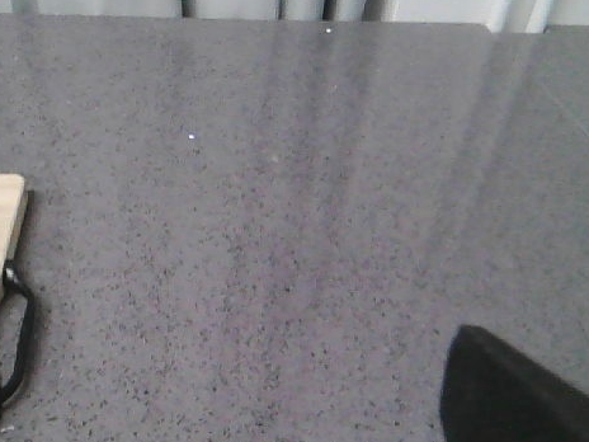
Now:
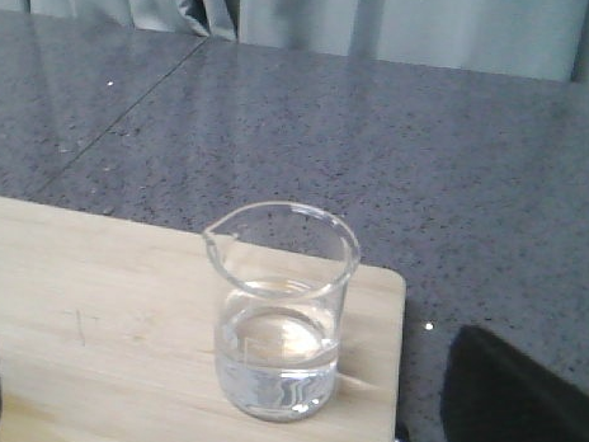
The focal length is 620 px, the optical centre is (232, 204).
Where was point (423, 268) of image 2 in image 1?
[49, 169]
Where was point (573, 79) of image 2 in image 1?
[183, 13]
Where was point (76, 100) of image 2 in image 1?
out of view
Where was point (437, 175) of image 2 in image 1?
[70, 104]
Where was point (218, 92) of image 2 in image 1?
out of view
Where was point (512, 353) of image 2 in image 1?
on the gripper
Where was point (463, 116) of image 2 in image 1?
[97, 55]
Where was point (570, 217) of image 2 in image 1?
[154, 119]
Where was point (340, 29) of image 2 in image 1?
out of view
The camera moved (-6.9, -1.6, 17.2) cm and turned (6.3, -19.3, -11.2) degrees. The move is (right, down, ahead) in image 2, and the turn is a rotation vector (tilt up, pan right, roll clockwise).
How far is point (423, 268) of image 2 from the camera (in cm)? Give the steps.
Match in image 1: (49, 169)
Lens distortion: small
Without the rotation = (49, 169) rotated by (-6.3, 19.3, 11.2) degrees = (265, 224)
Disparity in x = 265 - 423 = -158 px
Pixels from centre = 265 - 232 = 33 px
Depth = (focal length * move right - pixels from centre * move ahead) / disparity = (620 * (-6.9) - 33 * 17.2) / (-158) = (-4278 - 567.6) / (-158) = -4845.6 / (-158) = 30.7 cm
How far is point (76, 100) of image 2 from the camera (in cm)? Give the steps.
Match in image 1: out of view, so can't triangulate
Depth by eye ≈ 47.3 cm
